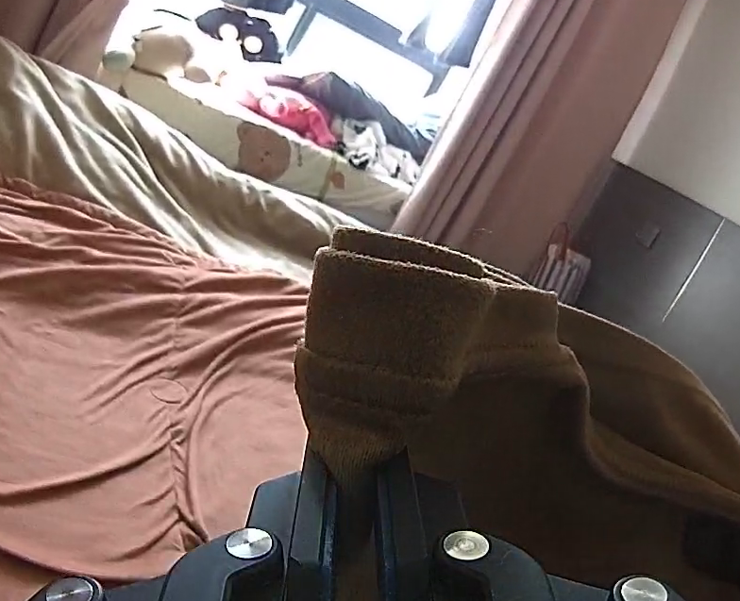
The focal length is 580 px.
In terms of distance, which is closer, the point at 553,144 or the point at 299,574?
the point at 299,574

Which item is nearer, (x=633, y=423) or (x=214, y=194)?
(x=633, y=423)

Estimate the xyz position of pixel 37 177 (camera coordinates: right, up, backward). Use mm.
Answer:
(-620, 225, -944)

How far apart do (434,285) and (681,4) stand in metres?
2.526

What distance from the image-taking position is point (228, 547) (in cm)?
7.6

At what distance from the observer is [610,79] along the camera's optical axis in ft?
6.469

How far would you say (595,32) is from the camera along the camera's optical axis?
1838 mm

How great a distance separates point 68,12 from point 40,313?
3.488 feet

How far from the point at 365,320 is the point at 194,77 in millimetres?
1740

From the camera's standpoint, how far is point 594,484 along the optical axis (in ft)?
0.413

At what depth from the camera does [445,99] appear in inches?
97.88

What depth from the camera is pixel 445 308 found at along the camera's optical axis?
0.101m

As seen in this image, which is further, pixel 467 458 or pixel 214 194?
pixel 214 194

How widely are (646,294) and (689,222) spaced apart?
1.027 feet

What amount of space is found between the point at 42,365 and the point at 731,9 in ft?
8.505

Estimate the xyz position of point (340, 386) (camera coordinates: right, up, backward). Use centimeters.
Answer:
(-0.5, -1.5, -9.9)

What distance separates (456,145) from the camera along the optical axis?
189.3 cm

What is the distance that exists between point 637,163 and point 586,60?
0.495m

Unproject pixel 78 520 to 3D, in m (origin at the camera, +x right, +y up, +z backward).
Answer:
(-0.281, -0.217, -0.489)

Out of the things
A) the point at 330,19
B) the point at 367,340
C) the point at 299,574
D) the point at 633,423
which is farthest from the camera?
the point at 330,19

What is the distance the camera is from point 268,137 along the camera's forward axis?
1.779 metres

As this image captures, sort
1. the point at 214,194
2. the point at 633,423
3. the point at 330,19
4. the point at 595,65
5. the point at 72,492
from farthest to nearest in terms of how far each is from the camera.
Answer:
the point at 330,19 → the point at 595,65 → the point at 214,194 → the point at 72,492 → the point at 633,423

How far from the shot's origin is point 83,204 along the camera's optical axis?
3.208 feet
